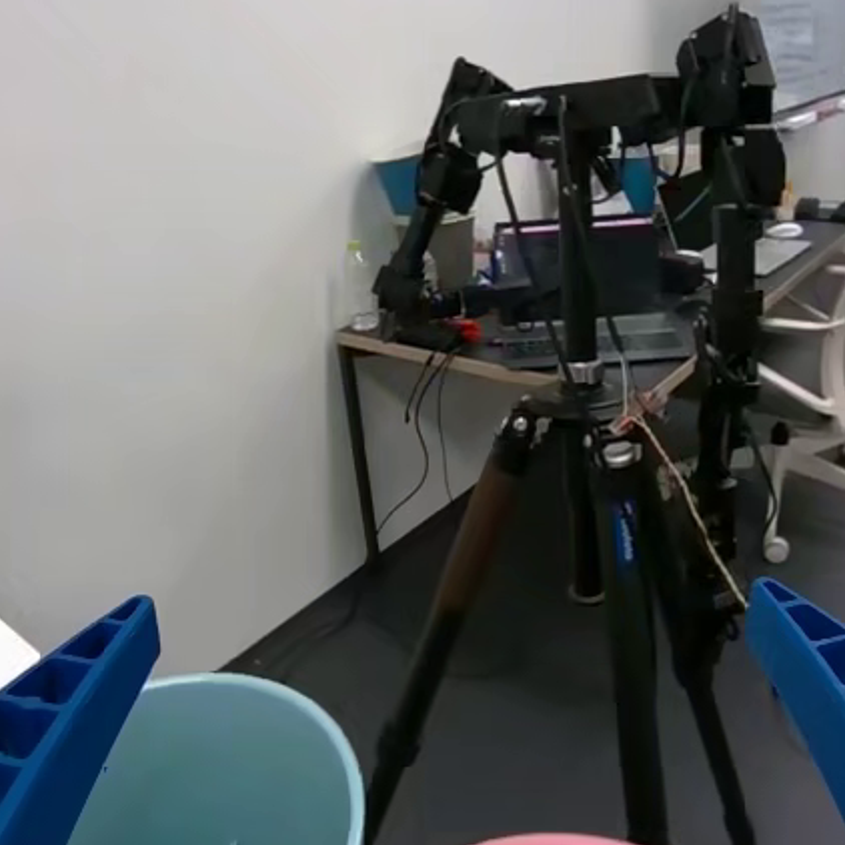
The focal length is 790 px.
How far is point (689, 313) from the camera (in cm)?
173.4
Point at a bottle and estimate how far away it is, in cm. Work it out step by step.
Position in the image: (357, 283)
Edges: (352, 241), (365, 330)
Size in pixels = sqrt((365 - 352)^2 + (330 - 241)^2) = 90 px
True size ≈ 21.2 cm
Depth = focal length * true size / size in pixels = 790 * 21.2 / 90 = 186.1 cm
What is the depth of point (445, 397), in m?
2.21
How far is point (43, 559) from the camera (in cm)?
141.7
